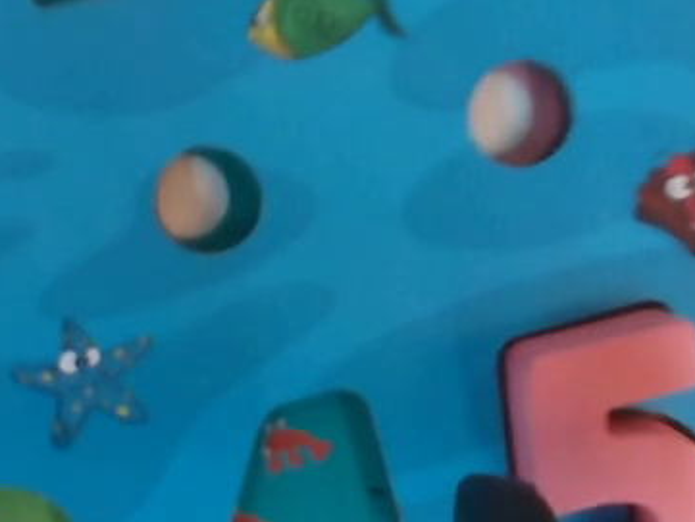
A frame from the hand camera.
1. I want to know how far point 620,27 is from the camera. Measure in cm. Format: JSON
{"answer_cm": 14.2}
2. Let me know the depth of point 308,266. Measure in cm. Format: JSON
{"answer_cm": 14.0}
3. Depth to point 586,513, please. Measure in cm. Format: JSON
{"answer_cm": 14.8}
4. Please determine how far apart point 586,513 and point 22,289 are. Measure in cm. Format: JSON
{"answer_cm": 7.5}
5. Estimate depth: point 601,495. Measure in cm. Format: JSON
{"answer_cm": 14.1}
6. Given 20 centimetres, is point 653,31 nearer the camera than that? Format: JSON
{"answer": true}
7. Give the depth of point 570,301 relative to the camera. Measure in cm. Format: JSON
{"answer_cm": 14.4}
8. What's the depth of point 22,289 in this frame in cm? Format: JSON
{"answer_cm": 13.6}
